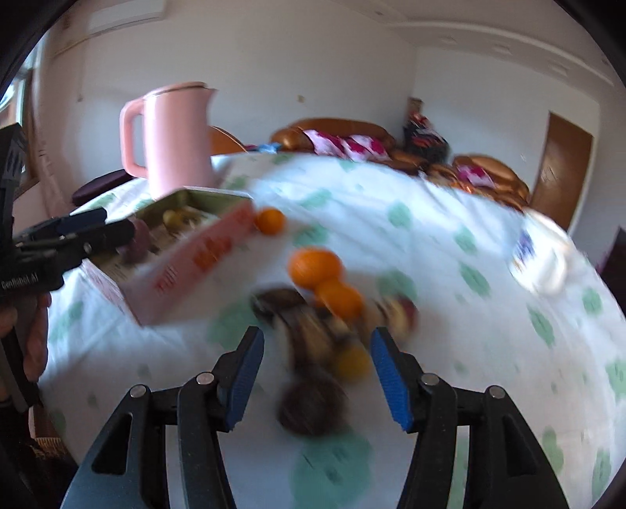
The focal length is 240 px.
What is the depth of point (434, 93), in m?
3.10
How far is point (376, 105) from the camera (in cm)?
312.0
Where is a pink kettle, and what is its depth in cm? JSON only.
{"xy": [177, 147], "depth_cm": 32.8}
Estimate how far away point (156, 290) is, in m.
0.17
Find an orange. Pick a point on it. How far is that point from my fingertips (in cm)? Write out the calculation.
Where the fingertips would meet: pixel (317, 335), depth: about 12.9 cm
Orange: pixel (312, 266), depth: about 20.1 cm
Forward = object depth - fingertip depth = 20.1 - 12.9 = 7.2 cm
Right of the fingertips: about -0.4 cm
Down from the fingertips: about -3.9 cm
Distance = sqrt(forward^2 + right^2 + down^2) = sqrt(7.2^2 + (-0.4)^2 + (-3.9)^2) = 8.2 cm
